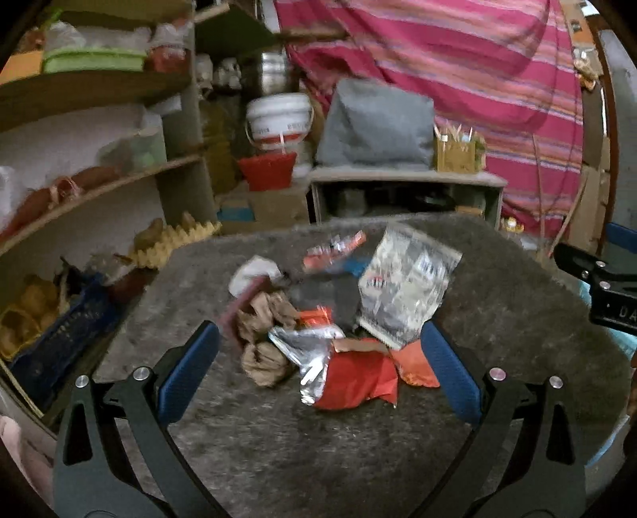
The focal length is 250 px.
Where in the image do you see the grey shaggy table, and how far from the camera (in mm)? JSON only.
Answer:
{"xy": [318, 446], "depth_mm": 153}

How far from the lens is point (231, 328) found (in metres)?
0.22

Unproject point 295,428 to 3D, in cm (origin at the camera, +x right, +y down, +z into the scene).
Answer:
(-1.9, 14.7, 16.9)

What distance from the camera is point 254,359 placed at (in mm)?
205

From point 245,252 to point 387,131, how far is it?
2.269 feet

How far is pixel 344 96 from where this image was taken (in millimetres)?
811

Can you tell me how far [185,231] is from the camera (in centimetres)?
80.1

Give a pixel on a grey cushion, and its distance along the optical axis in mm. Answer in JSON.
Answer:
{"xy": [378, 127], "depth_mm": 809}

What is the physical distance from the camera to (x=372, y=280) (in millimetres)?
267

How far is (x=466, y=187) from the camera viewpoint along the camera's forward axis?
0.84 metres

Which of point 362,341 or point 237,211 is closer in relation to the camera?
point 362,341

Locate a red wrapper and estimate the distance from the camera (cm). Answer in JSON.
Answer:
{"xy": [358, 382], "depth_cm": 16.8}

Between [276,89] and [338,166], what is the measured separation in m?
0.44

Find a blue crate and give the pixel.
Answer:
(59, 338)

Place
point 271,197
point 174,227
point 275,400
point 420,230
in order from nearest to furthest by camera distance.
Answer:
point 275,400 → point 420,230 → point 271,197 → point 174,227

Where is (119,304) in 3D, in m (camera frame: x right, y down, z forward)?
(-0.508, 0.128, 0.465)

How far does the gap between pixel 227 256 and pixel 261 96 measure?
810 millimetres

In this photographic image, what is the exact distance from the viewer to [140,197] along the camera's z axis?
72.3cm

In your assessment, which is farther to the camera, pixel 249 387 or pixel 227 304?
pixel 227 304

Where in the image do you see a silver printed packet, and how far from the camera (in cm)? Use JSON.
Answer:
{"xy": [406, 295], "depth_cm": 24.6}

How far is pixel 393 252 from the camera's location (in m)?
0.26

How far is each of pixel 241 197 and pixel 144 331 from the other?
622mm
